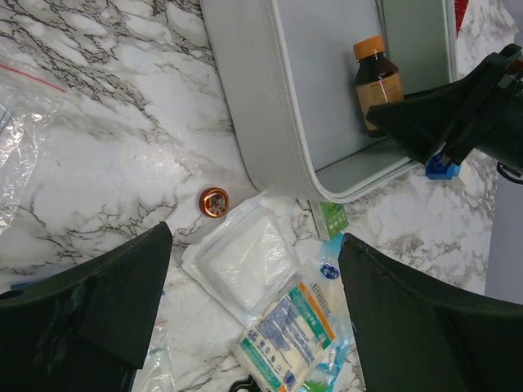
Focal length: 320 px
Is the small green box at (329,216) at a distance of less than 30 centimeters from the tips of the gripper fingers?
Yes

does the tool need to go right to center on the small copper disc
No

how far do the fingers have to go forward to get to the little orange cap at (373,45)
24.3 centimeters

Find the left/right offset of the white gauze packet at (246,260) relative to the tips of the gripper.
0.8 centimeters to the left

Side offset from my fingertips to the little orange cap at (373,45)?
11.7 centimeters to the right

Going 2.2 centimeters along the direction the fingers point: short of the white gauze packet at (246,260) still?
Yes

